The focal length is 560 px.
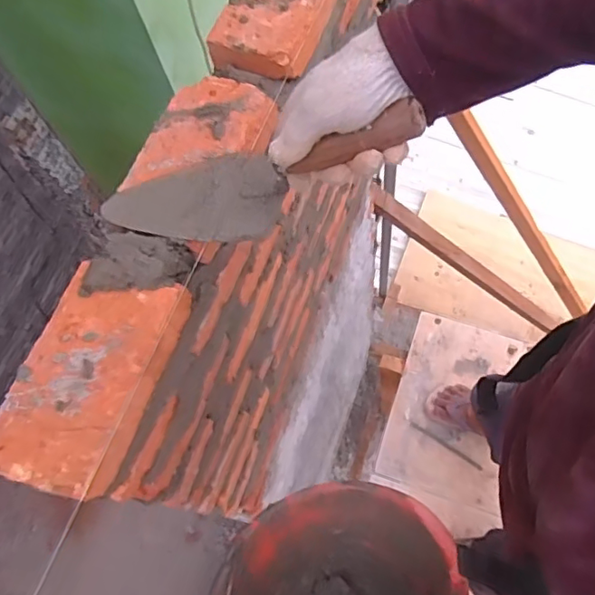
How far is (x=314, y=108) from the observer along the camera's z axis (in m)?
0.390

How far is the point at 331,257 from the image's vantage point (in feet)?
3.574

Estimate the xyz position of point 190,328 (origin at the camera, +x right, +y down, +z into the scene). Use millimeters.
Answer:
(-103, 29, 556)

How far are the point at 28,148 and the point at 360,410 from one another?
1.684 meters

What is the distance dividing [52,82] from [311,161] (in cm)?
168.8

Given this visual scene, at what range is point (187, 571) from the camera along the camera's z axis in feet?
7.461

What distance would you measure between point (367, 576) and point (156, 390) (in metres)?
0.324

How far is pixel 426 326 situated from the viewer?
4.481ft

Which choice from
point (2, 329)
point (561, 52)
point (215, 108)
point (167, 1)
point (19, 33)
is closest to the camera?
point (561, 52)

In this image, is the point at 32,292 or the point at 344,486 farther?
the point at 32,292

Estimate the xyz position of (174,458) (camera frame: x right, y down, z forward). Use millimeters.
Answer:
(-131, 173, 623)

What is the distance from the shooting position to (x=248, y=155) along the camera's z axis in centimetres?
52.5

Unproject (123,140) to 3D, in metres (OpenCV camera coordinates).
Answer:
(-0.602, -0.549, 1.975)

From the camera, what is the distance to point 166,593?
2240mm

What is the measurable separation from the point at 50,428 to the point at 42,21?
150.1cm

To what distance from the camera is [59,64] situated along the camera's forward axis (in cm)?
172.5

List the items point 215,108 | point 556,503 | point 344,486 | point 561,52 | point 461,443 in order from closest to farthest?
point 556,503
point 561,52
point 215,108
point 344,486
point 461,443

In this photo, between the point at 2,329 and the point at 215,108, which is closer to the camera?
the point at 215,108

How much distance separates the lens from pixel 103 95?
179.2 cm

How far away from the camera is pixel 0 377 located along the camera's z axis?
7.918 ft

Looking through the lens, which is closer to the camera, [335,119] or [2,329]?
[335,119]

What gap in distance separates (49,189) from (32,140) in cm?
29.7

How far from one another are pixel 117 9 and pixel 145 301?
127.1cm
